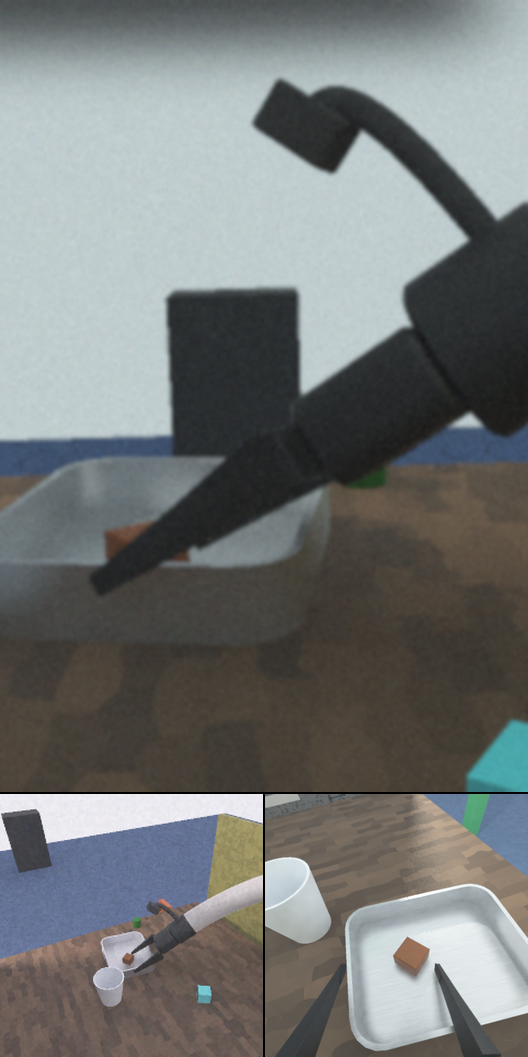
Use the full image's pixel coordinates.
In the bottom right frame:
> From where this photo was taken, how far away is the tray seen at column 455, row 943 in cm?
Approximately 21.2 centimeters
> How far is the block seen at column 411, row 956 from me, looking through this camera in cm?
Approximately 18.3 centimeters
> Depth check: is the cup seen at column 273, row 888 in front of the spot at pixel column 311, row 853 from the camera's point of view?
Yes
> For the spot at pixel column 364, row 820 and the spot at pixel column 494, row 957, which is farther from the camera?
The spot at pixel column 364, row 820
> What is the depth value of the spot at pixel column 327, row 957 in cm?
Approximately 22.0 centimeters
